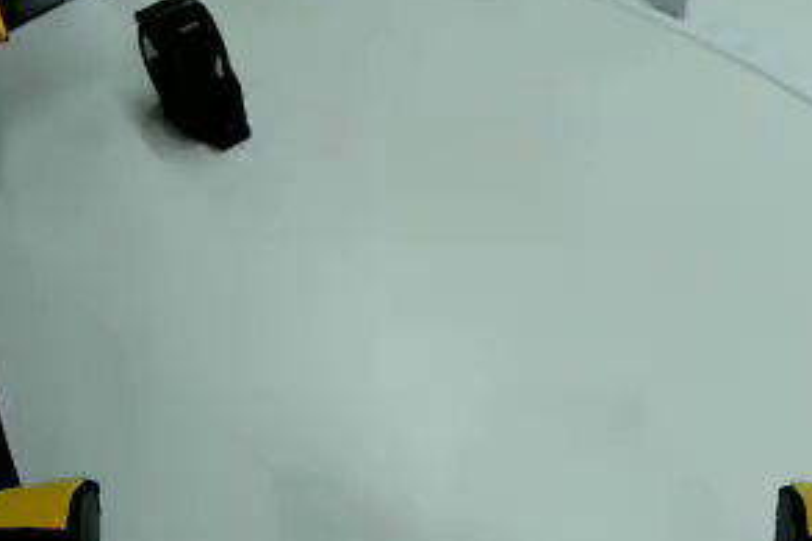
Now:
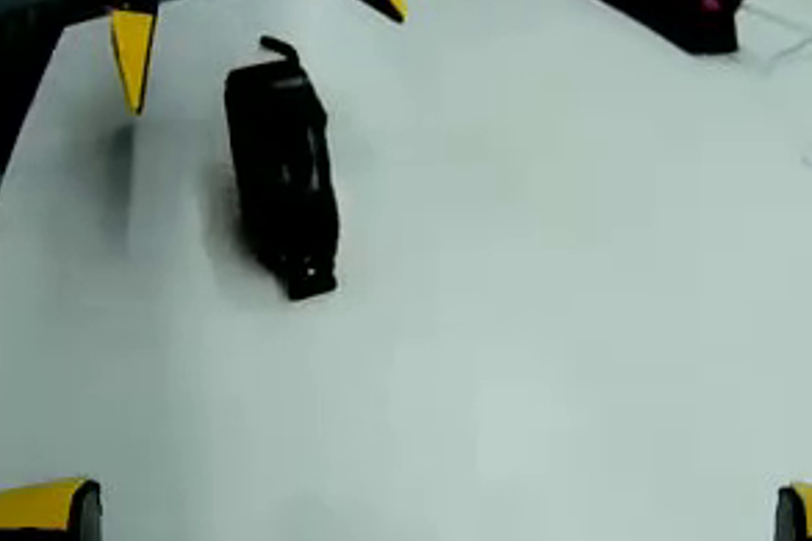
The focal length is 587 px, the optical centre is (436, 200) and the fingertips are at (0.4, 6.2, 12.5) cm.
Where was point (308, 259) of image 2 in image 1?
[227, 121]
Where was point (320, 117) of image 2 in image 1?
[212, 25]
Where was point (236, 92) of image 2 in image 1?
[145, 25]
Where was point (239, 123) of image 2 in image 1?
[156, 42]
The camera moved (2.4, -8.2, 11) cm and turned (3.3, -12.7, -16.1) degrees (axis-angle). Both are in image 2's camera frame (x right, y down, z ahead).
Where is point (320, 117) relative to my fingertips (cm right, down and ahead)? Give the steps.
Same point in image 1: (212, 25)
Lens distortion: too large to triangulate
Depth ≈ 28.1 cm
Right of the camera = (x − centre x) × depth / focal length = (320 − 436) × 28.1 / 587 = -5.6 cm
Down from the camera = (y − centre y) × depth / focal length = (117 − 200) × 28.1 / 587 = -4.0 cm
From the fingertips = (right, down, depth) − fingertips = (-5.6, -4.0, 28.1) − (0.4, 6.2, 12.5) = (-6.0, -10.2, 15.6) cm
If I closed now, would that point be between the fingertips? no
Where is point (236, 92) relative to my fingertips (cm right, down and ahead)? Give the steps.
Same point in image 1: (145, 25)
Lens distortion: too large to triangulate
Depth ≈ 27.5 cm
Right of the camera ≈ -9.8 cm
Down from the camera ≈ -5.3 cm
From the fingertips = (right, down, depth) − fingertips = (-9.8, -5.3, 27.5) − (0.4, 6.2, 12.5) = (-10.2, -11.5, 15.0) cm
If I closed now, would that point be between the fingertips? no
